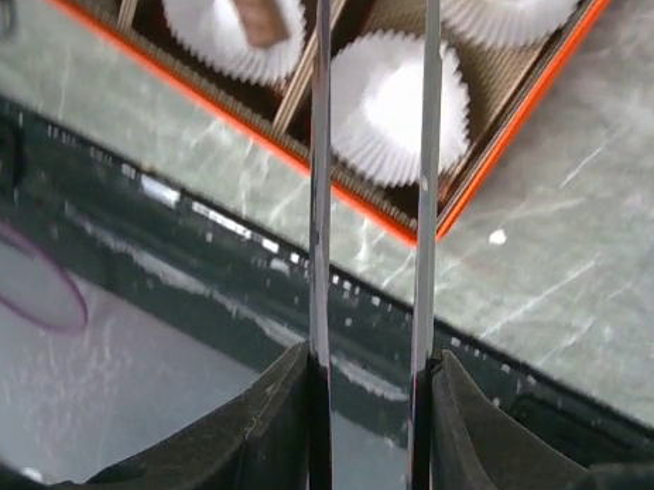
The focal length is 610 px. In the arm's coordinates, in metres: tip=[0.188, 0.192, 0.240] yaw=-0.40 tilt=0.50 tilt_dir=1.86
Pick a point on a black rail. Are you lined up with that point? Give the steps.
Black rail: at (211, 254)
Going straight down, the gripper lands at: (503, 156)
Offset right in the picture ≈ -0.218 m
Offset up in the picture ≈ -0.111 m
Picture right, in the arm's axes = (cos(yaw), sin(yaw)) = (cos(-0.40), sin(-0.40)) = (0.921, -0.389)
Picture up, in the arm's axes = (-sin(yaw), cos(yaw)) = (0.389, 0.921)
Move = offset right × picture right + offset up × picture up = -0.218 × (0.921, -0.389) + (-0.111) × (0.389, 0.921) = (-0.244, -0.017) m
Target = tip + move = (0.188, 0.192) + (-0.244, -0.017) = (-0.056, 0.175) m
Length of the move = √((-0.244)² + (-0.017)²) = 0.245 m
Lined up (within 0.02 m)? 0.245 ≥ 0.02, so no
